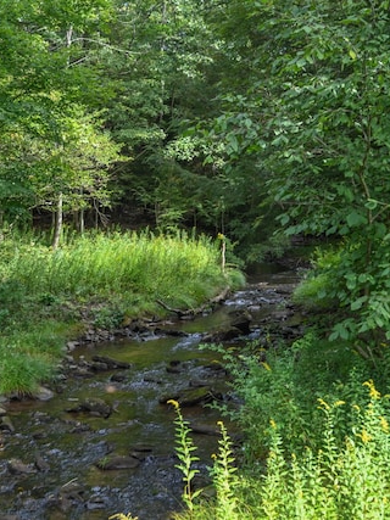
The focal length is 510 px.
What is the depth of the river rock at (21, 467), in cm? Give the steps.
Edges: (7, 466), (34, 467)
Actual span ≈ 30.7 cm
Span in pixels = sqrt((34 - 7)^2 + (467 - 466)^2) = 27 px
Distance = focal length * actual span / span in pixels = 510 * 30.7 / 27 = 579.9 cm
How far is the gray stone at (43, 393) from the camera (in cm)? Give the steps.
Edges: (35, 388), (52, 398)
Actual span ≈ 31.3 cm
Span in pixels = sqrt((52 - 35)^2 + (398 - 388)^2) = 20 px
Distance = focal length * actual span / span in pixels = 510 * 31.3 / 20 = 798.1 cm
